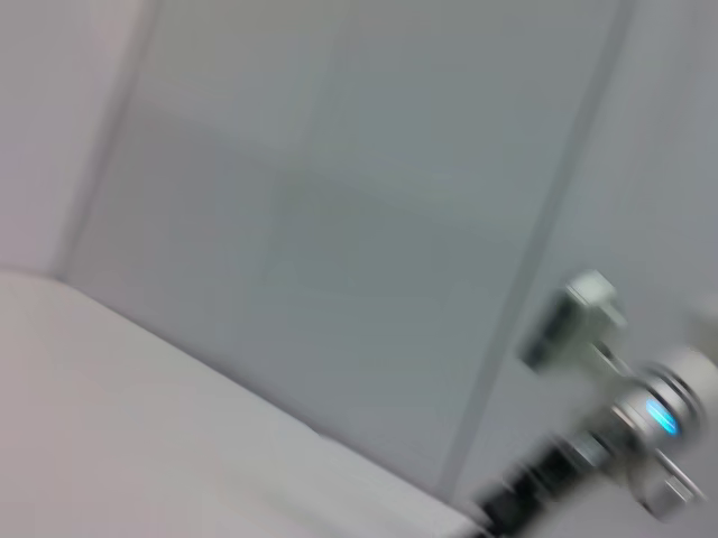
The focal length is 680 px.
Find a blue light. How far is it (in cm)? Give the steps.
Position in the image: (654, 408)
Edges: (647, 400), (676, 431)
Span in the image = sqrt((676 - 647)**2 + (431 - 400)**2) = 42 px
Physical span ~ 2.8 cm
Distance from the camera = focal length * physical span / span in the image = 680 * 2.8 / 42 = 45.3 cm
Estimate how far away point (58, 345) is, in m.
0.844
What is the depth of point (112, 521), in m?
0.489
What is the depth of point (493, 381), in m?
0.881
